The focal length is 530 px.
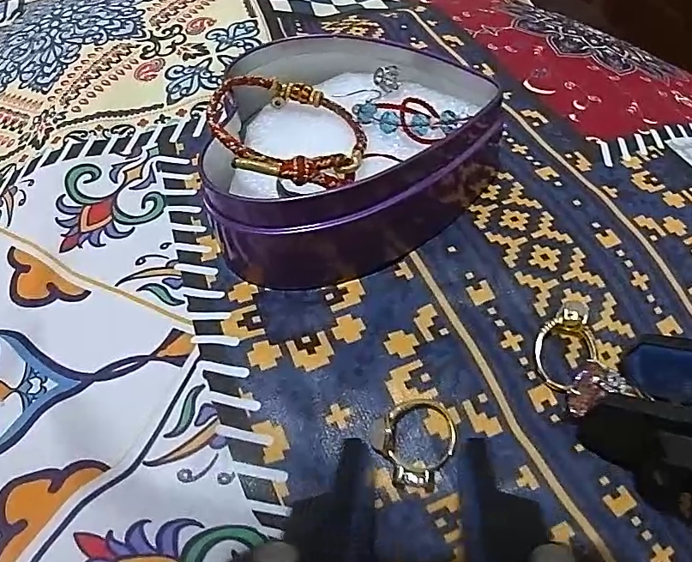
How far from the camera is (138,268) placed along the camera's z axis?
0.536 feet

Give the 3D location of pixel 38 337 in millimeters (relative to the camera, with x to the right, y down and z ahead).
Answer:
(-96, 15, 143)

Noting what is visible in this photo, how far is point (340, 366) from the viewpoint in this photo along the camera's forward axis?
5.43 inches

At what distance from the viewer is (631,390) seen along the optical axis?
0.125 metres

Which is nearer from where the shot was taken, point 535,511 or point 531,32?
point 535,511

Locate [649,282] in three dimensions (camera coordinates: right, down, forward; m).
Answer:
(0.094, -0.001, 0.145)

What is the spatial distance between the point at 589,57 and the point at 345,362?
0.209m

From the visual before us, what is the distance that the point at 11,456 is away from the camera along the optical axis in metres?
0.107

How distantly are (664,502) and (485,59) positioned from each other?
20.6 cm

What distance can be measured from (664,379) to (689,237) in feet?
0.222

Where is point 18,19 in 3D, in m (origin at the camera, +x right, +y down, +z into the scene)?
(-0.216, -0.170, 0.261)

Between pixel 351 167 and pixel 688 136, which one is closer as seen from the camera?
pixel 351 167

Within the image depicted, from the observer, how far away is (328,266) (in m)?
0.150

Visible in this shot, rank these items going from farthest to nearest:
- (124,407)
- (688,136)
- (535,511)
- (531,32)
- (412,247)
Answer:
(531,32) > (688,136) > (412,247) > (124,407) > (535,511)

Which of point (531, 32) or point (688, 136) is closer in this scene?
point (688, 136)

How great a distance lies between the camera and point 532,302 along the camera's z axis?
14.6cm

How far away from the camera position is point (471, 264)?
0.155 m

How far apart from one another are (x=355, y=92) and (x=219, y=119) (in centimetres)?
5.5

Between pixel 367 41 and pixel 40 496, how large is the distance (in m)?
0.182

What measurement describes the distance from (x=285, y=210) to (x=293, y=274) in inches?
0.90

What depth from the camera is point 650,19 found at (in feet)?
5.035

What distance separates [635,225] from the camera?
0.158 metres

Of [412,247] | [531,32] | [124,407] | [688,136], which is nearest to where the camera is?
[124,407]
